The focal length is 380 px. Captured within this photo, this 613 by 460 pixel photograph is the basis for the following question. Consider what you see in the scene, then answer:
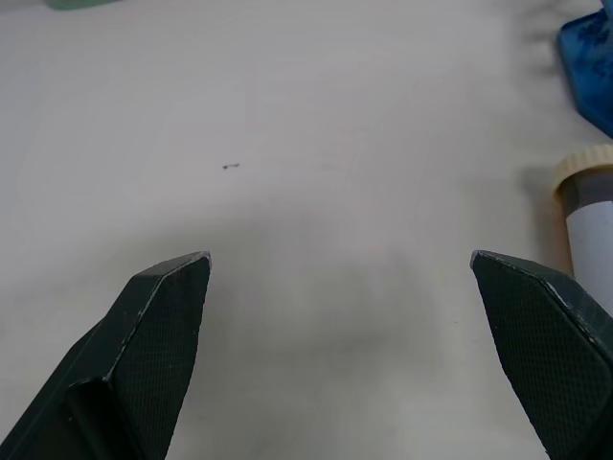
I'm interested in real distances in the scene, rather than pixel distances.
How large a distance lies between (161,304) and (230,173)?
14.9 centimetres

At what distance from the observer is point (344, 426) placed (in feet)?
0.398

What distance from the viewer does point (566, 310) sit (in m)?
0.065

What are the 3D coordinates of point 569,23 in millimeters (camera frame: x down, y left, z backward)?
(-132, -166, -238)

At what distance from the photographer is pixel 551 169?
7.42 inches

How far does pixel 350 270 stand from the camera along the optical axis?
0.166m

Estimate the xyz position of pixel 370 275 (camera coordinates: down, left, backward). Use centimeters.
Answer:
(1.9, -2.7, -16.3)

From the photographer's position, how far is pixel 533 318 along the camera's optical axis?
0.075 m

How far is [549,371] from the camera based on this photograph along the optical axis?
0.229 feet

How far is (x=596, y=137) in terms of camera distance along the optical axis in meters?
0.198

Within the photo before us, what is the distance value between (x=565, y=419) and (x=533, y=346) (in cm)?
1.4

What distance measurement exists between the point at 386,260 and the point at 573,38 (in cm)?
19.4

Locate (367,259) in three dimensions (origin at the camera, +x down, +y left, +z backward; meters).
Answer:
(0.013, -0.027, -0.168)

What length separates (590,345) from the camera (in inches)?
2.36

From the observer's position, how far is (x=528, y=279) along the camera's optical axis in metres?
0.076

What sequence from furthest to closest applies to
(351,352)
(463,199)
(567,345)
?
(463,199), (351,352), (567,345)

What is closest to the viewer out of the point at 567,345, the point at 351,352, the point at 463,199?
the point at 567,345

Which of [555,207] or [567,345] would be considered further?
[555,207]

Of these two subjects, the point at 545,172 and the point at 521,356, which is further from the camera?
the point at 545,172

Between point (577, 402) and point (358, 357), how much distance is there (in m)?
0.082

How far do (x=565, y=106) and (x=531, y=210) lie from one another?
0.280 ft

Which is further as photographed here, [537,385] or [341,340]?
[341,340]

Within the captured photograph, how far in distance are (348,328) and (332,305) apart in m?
0.012
